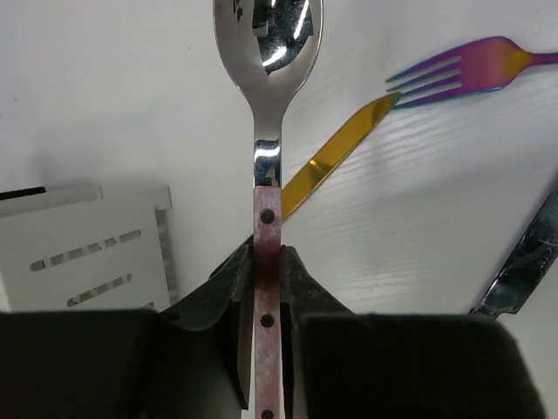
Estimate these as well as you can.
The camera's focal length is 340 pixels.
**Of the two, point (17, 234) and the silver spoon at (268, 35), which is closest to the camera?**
silver spoon at (268, 35)

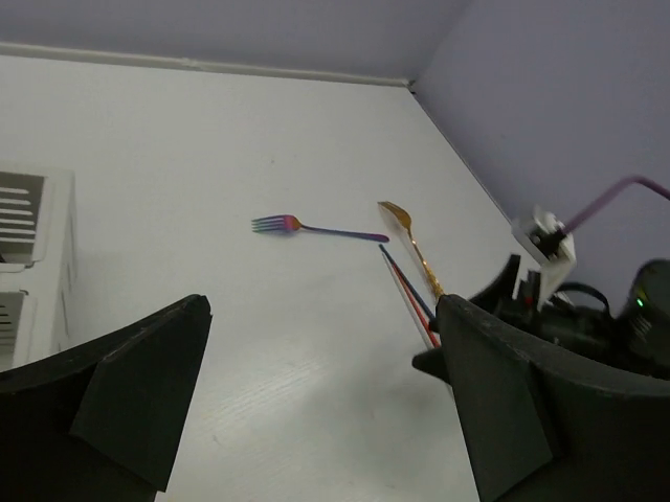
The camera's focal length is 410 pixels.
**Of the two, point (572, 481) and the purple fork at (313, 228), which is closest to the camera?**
point (572, 481)

